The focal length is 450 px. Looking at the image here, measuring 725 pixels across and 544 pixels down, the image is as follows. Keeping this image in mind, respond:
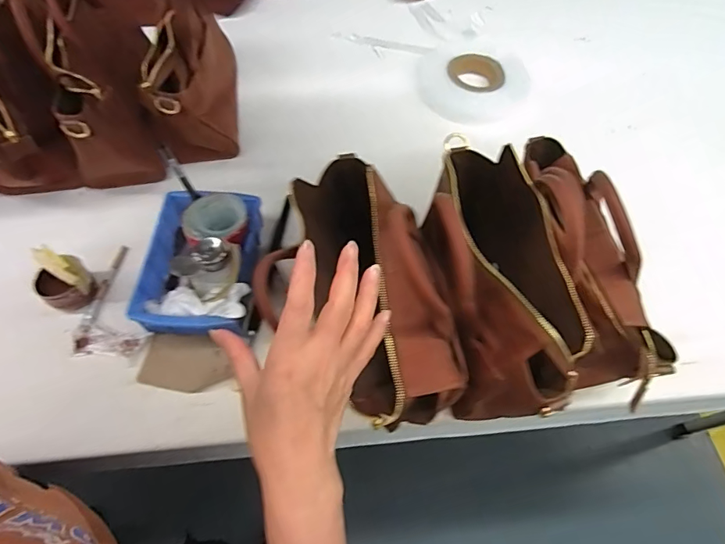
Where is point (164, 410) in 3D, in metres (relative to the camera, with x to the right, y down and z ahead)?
(-0.236, 0.165, 0.541)

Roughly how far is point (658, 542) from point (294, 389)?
1.359m

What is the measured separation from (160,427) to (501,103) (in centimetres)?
74.0

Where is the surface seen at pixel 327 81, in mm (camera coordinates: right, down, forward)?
(-66, -361, 863)

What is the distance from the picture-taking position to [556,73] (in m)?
0.868

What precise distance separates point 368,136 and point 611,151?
16.98 inches

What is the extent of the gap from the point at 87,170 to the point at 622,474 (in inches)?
60.63

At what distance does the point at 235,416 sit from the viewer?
0.539 m

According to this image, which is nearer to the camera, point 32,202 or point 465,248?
point 465,248

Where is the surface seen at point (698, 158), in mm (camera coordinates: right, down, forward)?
(609, -206, 823)

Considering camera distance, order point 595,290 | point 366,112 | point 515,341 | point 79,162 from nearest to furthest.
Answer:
point 515,341, point 595,290, point 79,162, point 366,112

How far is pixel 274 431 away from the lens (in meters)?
0.301

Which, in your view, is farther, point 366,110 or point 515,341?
point 366,110

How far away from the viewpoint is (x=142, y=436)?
0.526 metres

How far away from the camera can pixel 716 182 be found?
0.803 meters

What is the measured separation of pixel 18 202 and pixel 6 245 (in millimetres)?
80

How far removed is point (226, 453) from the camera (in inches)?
23.05

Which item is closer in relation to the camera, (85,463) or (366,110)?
(85,463)

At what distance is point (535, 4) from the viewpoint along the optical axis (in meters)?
0.967

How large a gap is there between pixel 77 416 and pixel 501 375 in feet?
1.607

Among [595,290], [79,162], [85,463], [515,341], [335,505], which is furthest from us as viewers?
[79,162]

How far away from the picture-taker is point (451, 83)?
83.7 cm

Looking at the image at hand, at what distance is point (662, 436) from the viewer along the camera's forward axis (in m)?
1.371
